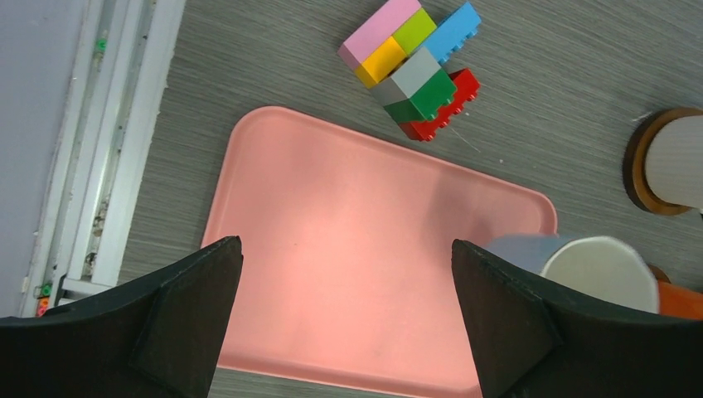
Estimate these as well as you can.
**Question:** Camera distance of the light blue cup at (593, 264)?
A: 9.1 inches
B: 17.2 inches
**Answer:** A

**Question:** Where is the light blue cup at (593, 264) left-right relative to the gripper fingers, and how far?
A: 6.3 inches to the right
B: 6.3 inches to the left
**Answer:** A

**Question:** Give me the depth of the pink tray at (347, 209).
A: 6.5 inches
B: 12.2 inches
C: 1.9 inches
D: 3.5 inches
**Answer:** B

